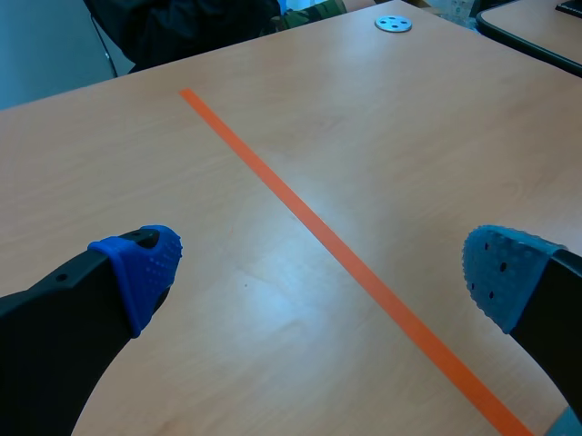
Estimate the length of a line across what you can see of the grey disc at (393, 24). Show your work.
True span ~ 7.2 cm
Edges: (375, 24), (411, 24)
Apparent span = 411 - 375 = 36 px
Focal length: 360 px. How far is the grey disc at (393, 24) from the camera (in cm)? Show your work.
Depth = focal length * true span / apparent span = 360 * 7.2 / 36 = 72.0 cm
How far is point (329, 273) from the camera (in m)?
0.345
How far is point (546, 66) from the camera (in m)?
0.609
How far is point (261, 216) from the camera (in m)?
0.387
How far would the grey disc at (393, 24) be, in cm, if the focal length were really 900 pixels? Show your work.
Depth = focal length * true span / apparent span = 900 * 7.2 / 36 = 180.0 cm
